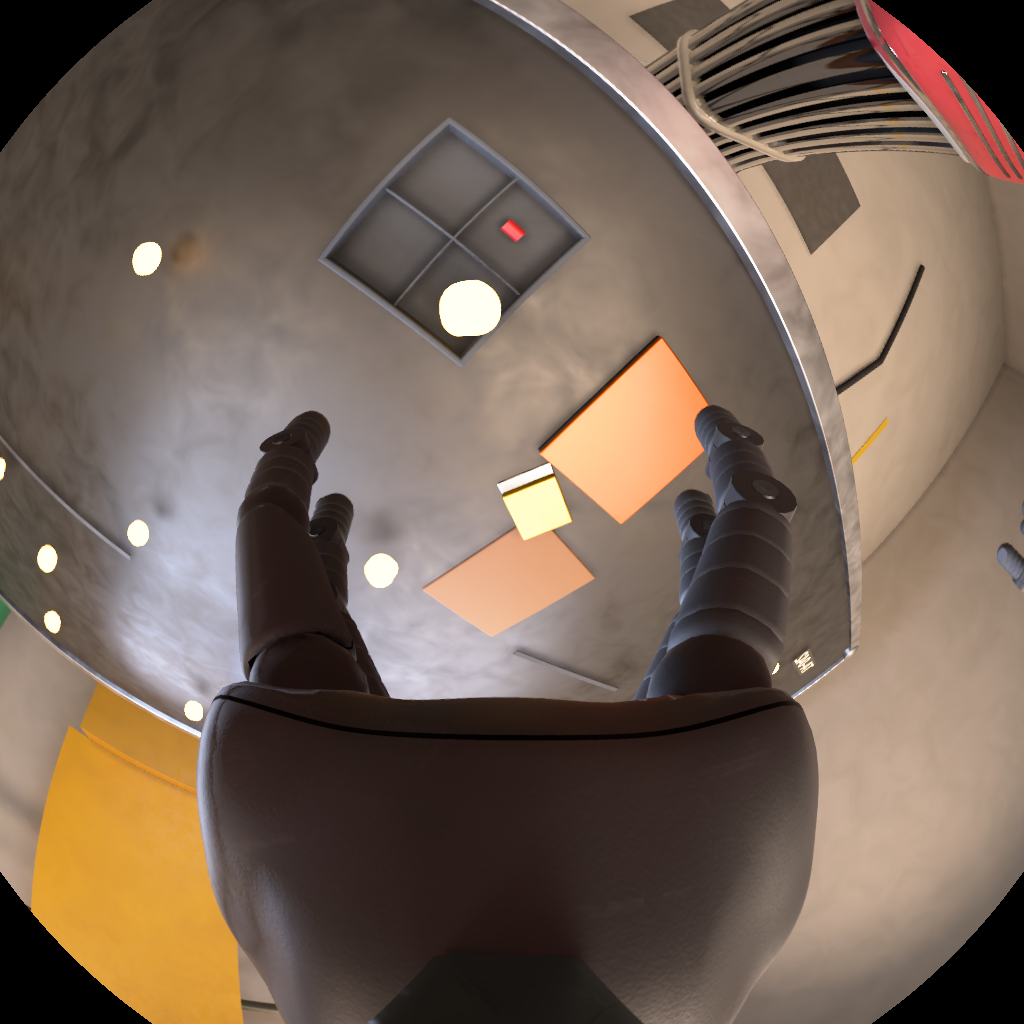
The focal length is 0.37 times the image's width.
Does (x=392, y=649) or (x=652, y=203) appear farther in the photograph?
(x=392, y=649)

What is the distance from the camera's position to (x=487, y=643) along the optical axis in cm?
46.3

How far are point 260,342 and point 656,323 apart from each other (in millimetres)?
310

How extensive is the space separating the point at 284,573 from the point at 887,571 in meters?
3.69

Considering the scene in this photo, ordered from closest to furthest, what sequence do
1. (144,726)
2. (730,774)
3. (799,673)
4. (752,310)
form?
(730,774) < (752,310) < (799,673) < (144,726)

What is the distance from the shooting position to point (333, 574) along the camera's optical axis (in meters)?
0.11

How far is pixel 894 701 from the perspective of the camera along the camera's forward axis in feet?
4.79

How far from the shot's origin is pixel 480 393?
0.915ft

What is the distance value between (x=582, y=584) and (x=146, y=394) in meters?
0.50

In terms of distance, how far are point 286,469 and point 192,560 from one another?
0.40m

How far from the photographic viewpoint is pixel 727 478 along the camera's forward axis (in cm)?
8.4

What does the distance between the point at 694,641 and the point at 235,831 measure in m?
0.06

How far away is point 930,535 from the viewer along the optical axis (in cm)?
171.2

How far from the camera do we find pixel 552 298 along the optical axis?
0.24m

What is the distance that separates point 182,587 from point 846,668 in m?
3.59

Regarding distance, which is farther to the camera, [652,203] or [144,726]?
[144,726]

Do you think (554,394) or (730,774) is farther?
(554,394)

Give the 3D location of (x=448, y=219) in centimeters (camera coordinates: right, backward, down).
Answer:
(-4.3, -19.7, -19.6)

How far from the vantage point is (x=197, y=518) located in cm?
30.0

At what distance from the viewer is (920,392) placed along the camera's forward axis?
128.6 cm

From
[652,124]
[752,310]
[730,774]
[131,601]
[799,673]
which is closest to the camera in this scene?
[730,774]

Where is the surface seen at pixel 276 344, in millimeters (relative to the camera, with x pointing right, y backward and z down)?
(-179, -228, -127)

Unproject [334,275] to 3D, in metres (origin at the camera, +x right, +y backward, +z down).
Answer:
(-0.125, -0.209, -0.167)
